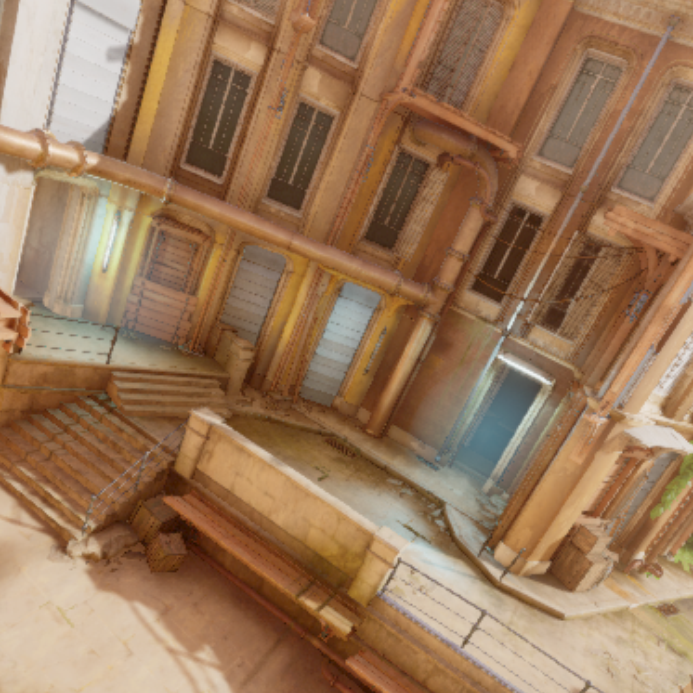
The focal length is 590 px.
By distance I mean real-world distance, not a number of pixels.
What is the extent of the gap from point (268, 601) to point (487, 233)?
36.5 feet

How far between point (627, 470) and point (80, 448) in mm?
13196

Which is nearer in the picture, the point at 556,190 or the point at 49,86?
the point at 49,86

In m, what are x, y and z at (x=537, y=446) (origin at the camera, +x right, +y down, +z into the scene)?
(5.44, 2.93, 16.67)

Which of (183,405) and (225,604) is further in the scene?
(183,405)

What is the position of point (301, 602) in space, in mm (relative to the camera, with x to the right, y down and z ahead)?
(-857, 4952, 10834)

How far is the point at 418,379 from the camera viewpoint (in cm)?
1818

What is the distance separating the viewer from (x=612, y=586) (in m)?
15.2

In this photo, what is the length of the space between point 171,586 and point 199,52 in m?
12.3

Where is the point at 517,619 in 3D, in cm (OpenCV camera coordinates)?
(372, 596, 1221)

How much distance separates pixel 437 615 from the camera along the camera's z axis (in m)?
11.2

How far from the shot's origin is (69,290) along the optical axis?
51.8 feet

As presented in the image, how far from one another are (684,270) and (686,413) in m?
4.47

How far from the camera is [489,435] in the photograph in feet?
80.8

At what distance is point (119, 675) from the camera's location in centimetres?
959

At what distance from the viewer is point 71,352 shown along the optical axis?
14.1m

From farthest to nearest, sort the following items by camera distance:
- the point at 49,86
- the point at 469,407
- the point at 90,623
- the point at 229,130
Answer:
the point at 469,407
the point at 229,130
the point at 49,86
the point at 90,623

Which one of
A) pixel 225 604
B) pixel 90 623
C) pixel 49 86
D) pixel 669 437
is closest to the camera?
pixel 90 623

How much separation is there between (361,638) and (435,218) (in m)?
11.6

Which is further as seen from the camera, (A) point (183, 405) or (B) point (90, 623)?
(A) point (183, 405)

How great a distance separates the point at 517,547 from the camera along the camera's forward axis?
45.2 feet

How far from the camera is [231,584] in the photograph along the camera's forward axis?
40.1ft

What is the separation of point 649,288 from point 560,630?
785 centimetres
